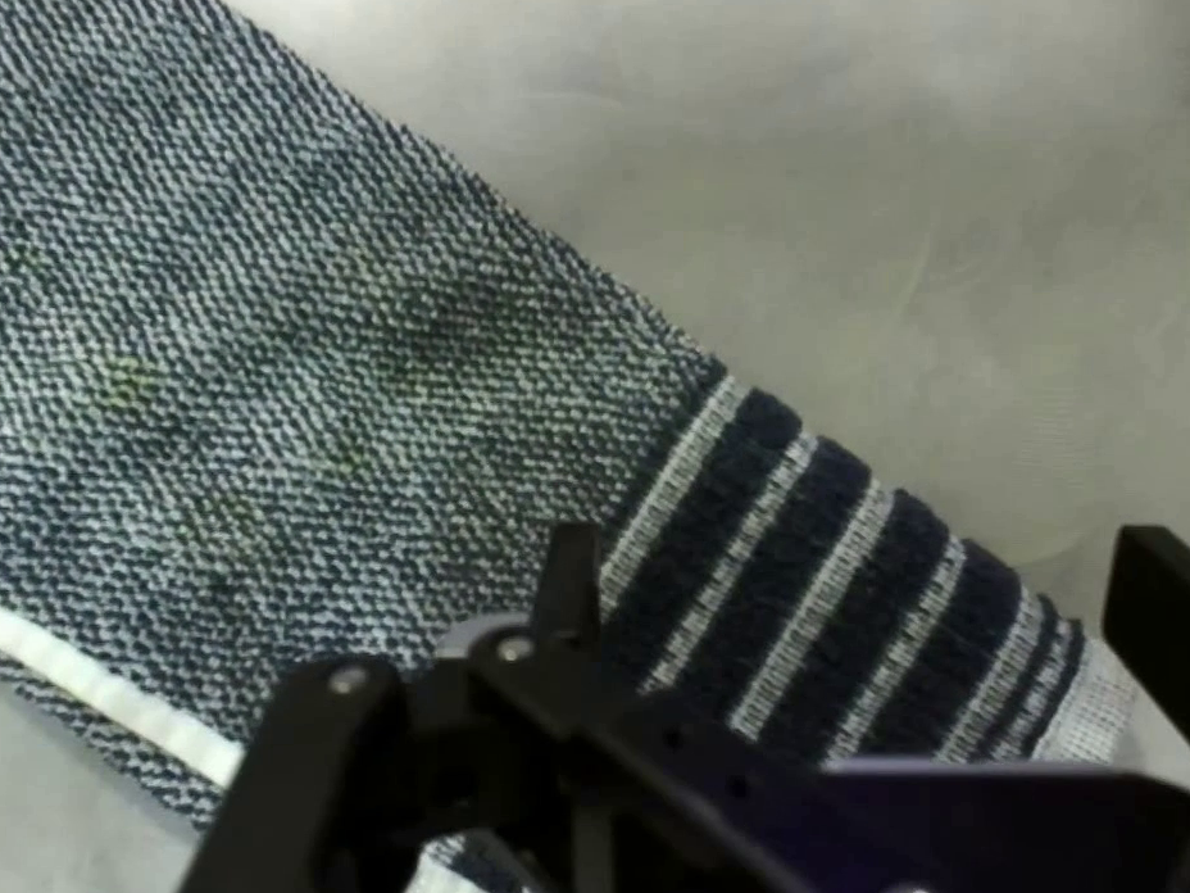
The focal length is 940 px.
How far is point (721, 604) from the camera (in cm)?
19.8
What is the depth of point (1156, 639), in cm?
14.5
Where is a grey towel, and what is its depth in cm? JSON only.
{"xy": [258, 384], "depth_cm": 19.9}
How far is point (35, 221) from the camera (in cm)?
20.4
